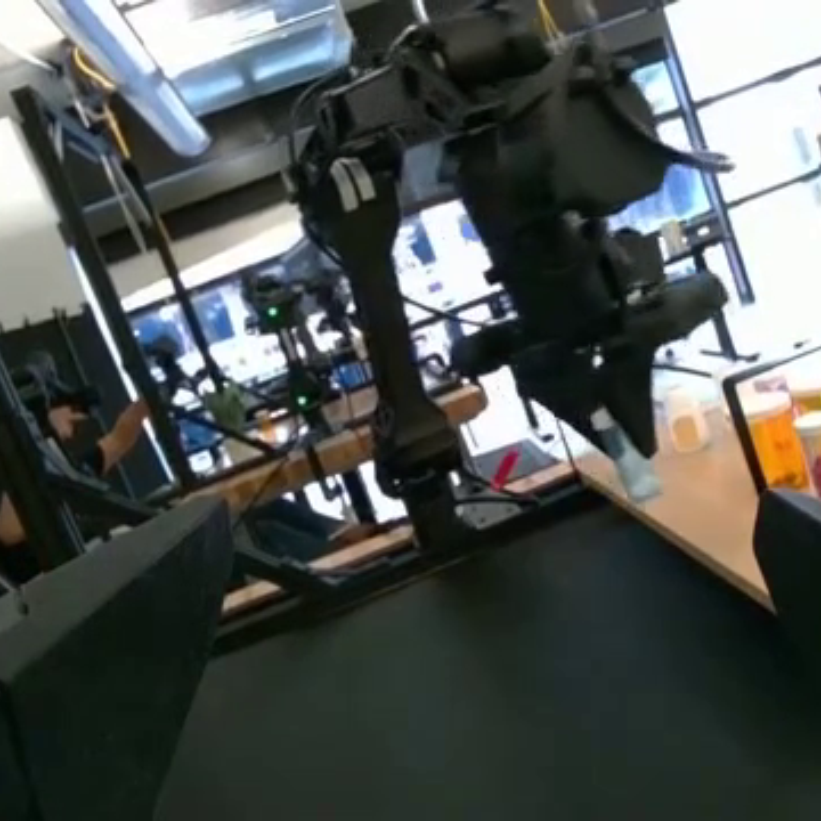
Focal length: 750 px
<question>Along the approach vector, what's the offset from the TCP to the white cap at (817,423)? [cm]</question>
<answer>35.6 centimetres.</answer>
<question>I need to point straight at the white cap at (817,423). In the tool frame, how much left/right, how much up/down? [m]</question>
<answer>Right 0.235 metres, then down 0.122 metres.</answer>
